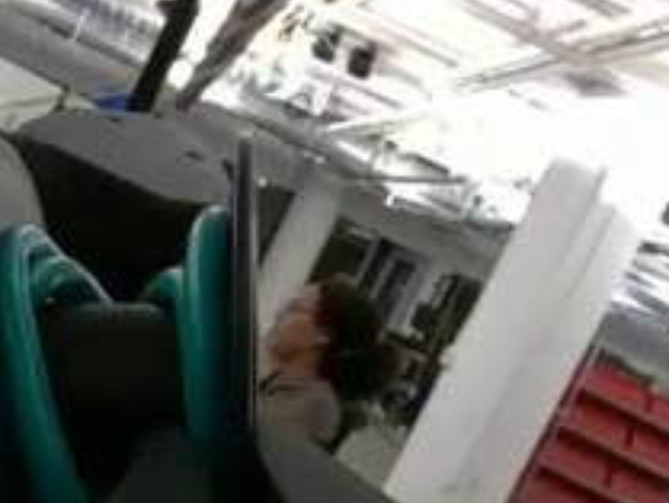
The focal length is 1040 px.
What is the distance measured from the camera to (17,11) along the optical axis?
213.01 inches

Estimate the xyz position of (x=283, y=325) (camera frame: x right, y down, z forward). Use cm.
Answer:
(-14.4, 19.8, 279.1)

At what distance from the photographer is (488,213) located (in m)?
5.758

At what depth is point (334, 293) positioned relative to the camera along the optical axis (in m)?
2.823

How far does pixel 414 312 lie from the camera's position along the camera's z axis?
18.637 feet

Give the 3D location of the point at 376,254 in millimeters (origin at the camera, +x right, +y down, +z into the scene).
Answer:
(198, 22, 5738)

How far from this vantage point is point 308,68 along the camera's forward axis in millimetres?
5719

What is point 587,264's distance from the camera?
518.0 cm

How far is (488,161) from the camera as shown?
5.764 meters

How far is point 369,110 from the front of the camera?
5.736 m

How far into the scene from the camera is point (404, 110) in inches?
224.29

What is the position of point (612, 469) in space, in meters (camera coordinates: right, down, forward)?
(1.440, 1.164, 5.835)
